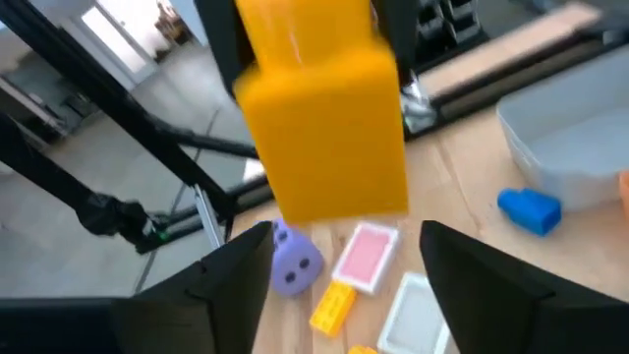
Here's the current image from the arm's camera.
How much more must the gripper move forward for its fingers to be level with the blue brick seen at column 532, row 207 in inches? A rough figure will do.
8 inches more.
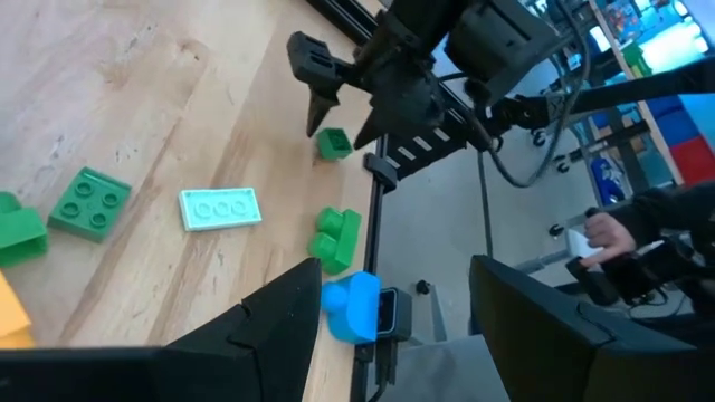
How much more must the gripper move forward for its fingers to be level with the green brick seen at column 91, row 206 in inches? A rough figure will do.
5 inches more.
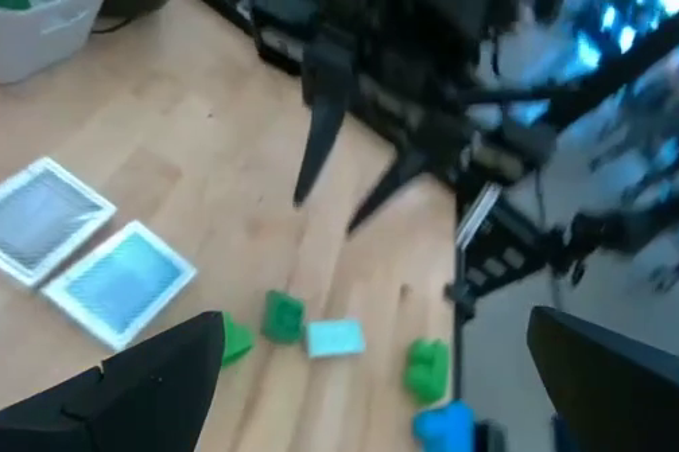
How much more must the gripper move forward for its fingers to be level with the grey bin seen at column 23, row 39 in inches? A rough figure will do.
11 inches more.
